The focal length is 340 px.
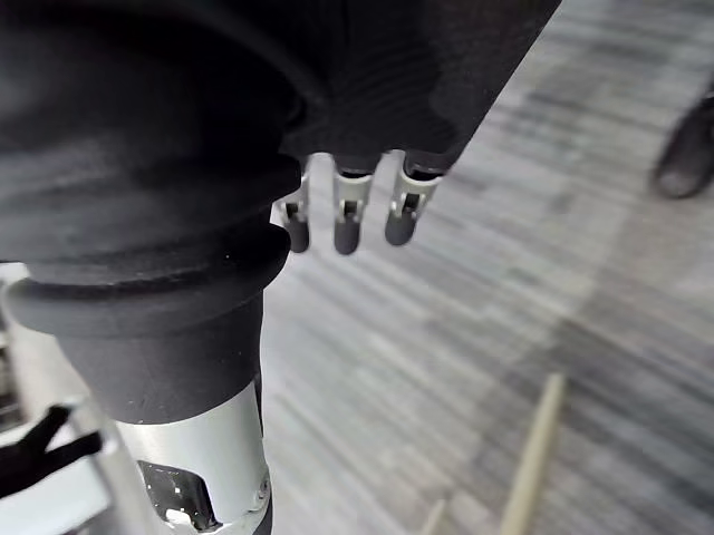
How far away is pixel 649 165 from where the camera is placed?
0.46 meters

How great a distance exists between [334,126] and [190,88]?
0.04 metres

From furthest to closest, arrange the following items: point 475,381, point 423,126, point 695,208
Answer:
point 475,381 → point 695,208 → point 423,126

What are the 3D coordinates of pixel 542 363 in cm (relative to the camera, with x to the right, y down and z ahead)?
(34.6, 14.6, 59.5)

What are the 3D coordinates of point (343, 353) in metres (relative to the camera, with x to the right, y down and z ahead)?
(-0.011, 0.203, 0.941)

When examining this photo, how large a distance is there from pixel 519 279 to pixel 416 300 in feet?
0.71

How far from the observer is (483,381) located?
0.68 m

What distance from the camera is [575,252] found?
533 mm

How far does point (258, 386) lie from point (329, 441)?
110.0cm

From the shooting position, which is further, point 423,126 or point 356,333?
point 356,333

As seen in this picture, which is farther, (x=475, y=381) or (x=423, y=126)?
(x=475, y=381)

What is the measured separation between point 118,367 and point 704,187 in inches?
25.33

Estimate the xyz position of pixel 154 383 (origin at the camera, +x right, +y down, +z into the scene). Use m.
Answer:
(-0.036, 0.019, 0.064)

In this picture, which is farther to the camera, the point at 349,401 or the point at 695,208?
the point at 349,401

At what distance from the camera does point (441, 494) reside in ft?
2.68

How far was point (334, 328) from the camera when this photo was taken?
3.100 feet

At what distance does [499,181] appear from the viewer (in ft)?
1.91

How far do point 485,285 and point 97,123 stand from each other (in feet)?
2.17

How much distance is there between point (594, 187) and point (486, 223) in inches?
6.34

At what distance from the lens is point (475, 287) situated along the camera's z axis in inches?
25.47

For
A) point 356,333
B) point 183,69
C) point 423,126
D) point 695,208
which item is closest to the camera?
point 183,69

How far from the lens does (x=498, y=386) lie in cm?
65.9

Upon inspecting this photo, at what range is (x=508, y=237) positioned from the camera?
59.1 centimetres
